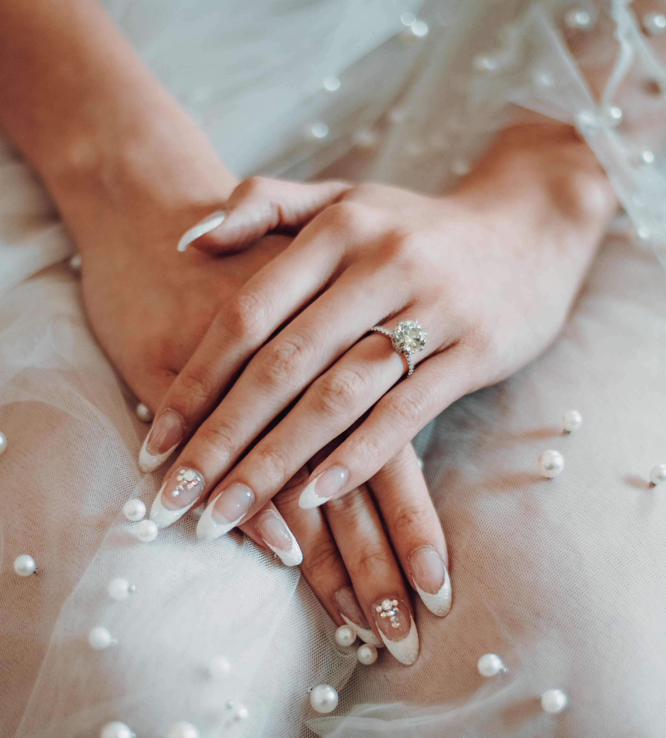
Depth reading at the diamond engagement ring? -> The diamond engagement ring sits about 10.5 inches away.
